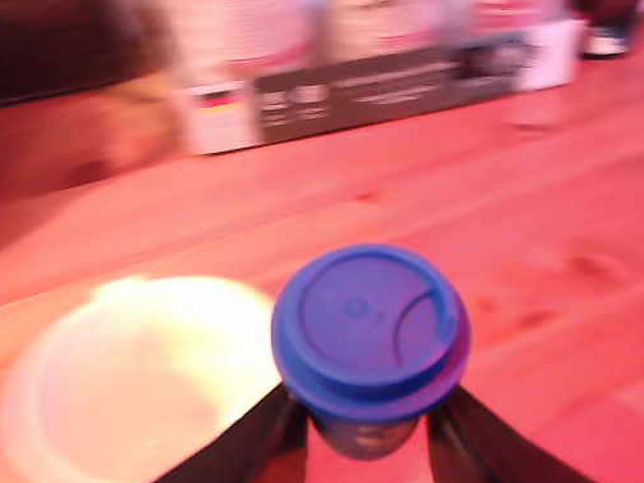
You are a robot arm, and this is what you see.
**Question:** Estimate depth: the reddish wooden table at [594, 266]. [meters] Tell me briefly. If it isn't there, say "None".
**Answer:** From the viewpoint of this photo, the reddish wooden table at [594, 266] is 0.322 m away.

